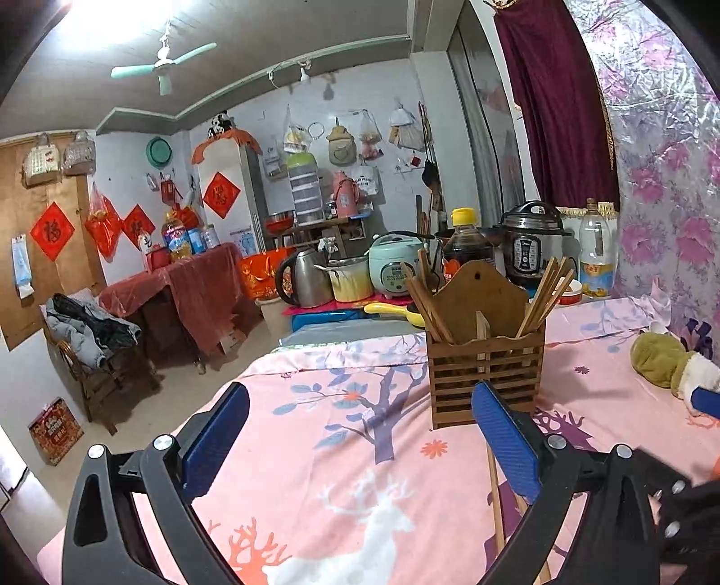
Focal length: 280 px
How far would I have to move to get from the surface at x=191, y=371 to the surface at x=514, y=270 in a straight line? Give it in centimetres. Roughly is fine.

roughly 204 centimetres

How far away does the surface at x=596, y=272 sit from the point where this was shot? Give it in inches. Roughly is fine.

Approximately 21 inches.

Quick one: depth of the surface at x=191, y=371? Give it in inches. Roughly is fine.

67 inches from the camera.

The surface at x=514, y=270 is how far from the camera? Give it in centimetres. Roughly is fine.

Maybe 85 centimetres.

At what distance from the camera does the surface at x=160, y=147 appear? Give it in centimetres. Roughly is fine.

Approximately 198 centimetres.

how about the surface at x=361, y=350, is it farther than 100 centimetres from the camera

no

